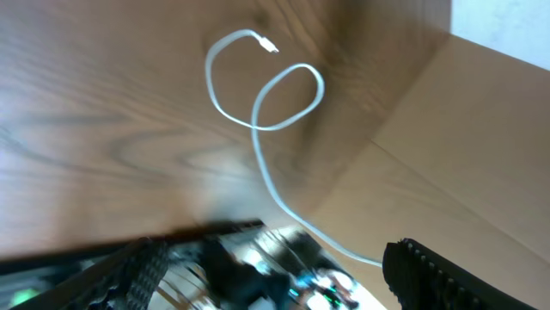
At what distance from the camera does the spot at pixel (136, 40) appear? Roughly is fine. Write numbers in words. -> two hundred sixty millimetres
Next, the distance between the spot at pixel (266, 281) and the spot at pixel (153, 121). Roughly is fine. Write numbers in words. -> three hundred sixty-three millimetres
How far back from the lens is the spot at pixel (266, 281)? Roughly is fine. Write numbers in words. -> five hundred twenty-seven millimetres
